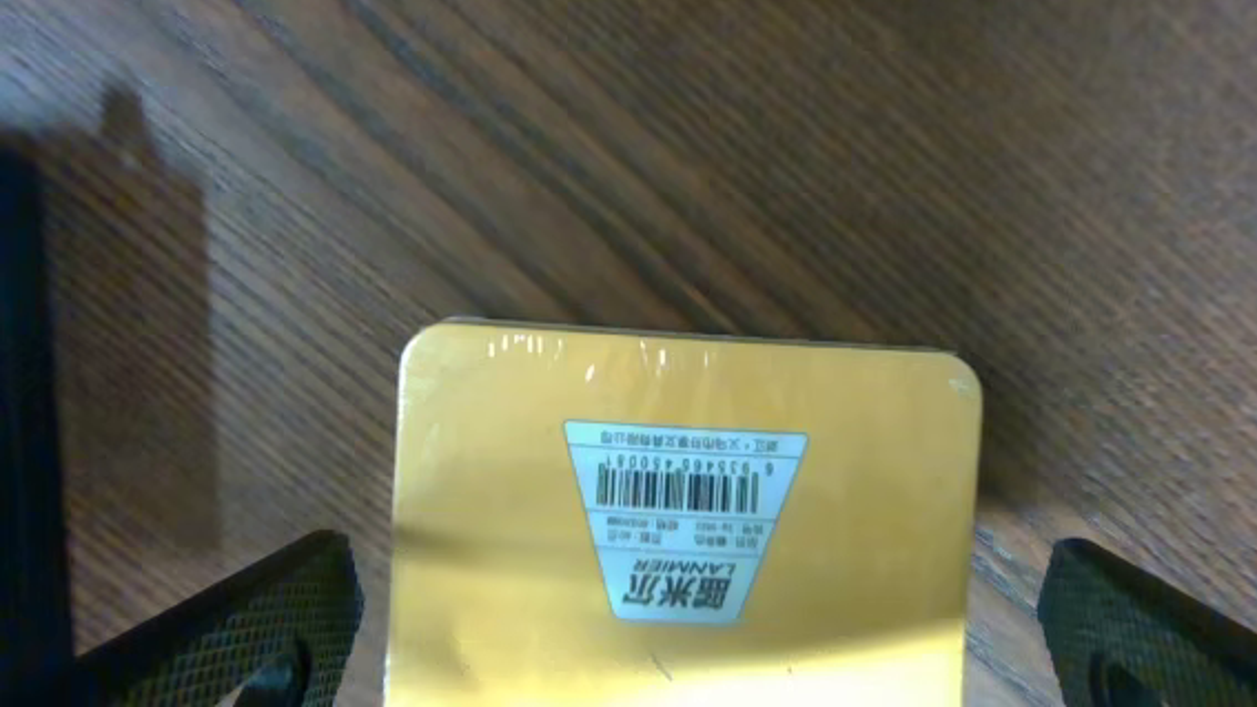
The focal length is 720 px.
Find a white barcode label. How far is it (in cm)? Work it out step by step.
Position in the image: (681, 484)
Edge pixels: (676, 622), (686, 429)
Apparent size = √((686 − 676)² + (622 − 429)²) = 193 px
Real size ≈ 2.5 cm
Depth = focal length × real size ÷ apparent size = 720 × 2.5 ÷ 193 = 9.3 cm
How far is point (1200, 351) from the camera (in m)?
0.113
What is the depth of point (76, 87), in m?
0.105
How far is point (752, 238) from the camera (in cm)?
11.0
